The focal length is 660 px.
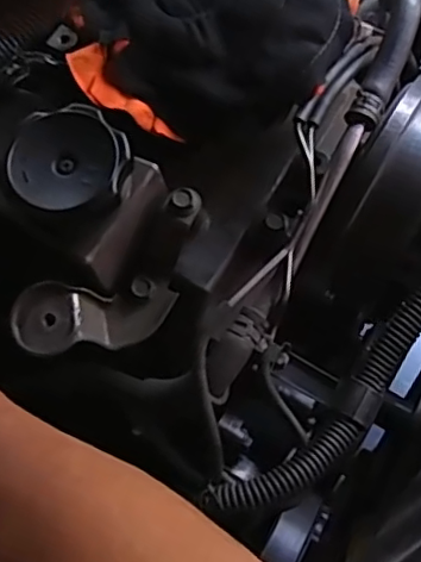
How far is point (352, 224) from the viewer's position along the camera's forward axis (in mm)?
396

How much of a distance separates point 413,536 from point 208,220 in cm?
20.0

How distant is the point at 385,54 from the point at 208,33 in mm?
103

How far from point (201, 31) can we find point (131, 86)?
0.050 metres

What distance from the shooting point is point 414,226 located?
39.8cm

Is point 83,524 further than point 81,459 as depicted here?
No

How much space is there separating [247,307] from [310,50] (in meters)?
0.149

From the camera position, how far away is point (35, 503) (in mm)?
208

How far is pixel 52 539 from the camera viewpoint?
0.650 feet

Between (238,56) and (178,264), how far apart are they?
0.408 feet

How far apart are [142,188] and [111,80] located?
6.4 centimetres

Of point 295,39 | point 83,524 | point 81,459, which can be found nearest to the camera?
point 83,524

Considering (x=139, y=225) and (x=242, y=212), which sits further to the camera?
(x=242, y=212)

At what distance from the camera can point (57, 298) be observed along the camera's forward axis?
0.351 metres

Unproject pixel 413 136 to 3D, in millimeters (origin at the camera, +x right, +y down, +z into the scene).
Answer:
(119, -86, 390)

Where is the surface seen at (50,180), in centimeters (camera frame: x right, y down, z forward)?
(-8.1, -5.1, 33.1)

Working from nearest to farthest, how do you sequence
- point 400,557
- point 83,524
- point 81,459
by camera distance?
point 83,524 → point 81,459 → point 400,557

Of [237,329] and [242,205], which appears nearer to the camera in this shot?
[237,329]

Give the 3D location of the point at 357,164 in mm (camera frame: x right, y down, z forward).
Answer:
(86, -69, 390)

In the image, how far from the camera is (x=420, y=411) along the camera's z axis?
0.600 m

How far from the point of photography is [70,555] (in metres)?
0.193

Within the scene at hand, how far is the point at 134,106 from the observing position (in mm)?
363

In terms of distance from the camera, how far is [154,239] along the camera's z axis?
0.378 metres
